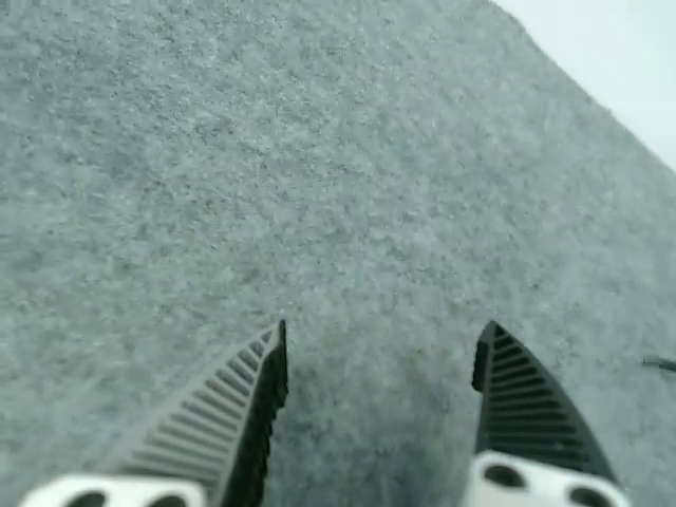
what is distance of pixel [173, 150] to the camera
20.4 cm
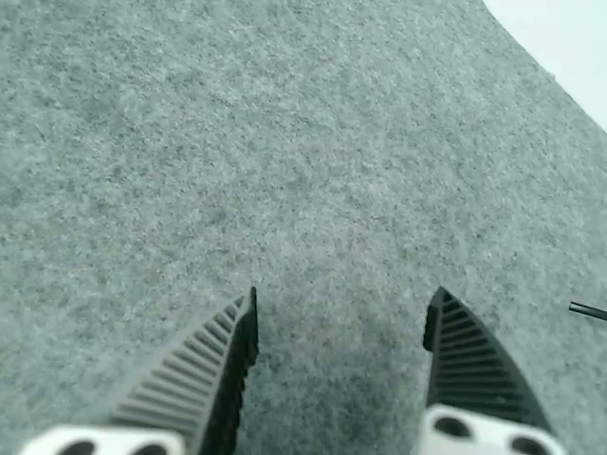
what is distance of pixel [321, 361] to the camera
18.3 cm
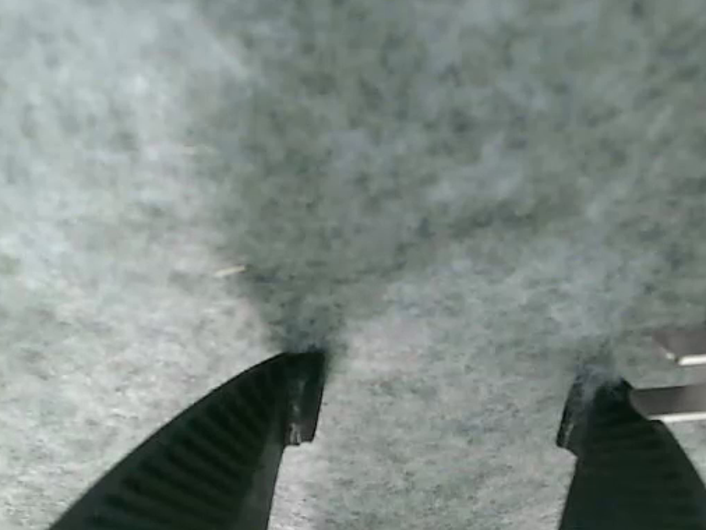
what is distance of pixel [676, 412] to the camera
11.2 cm
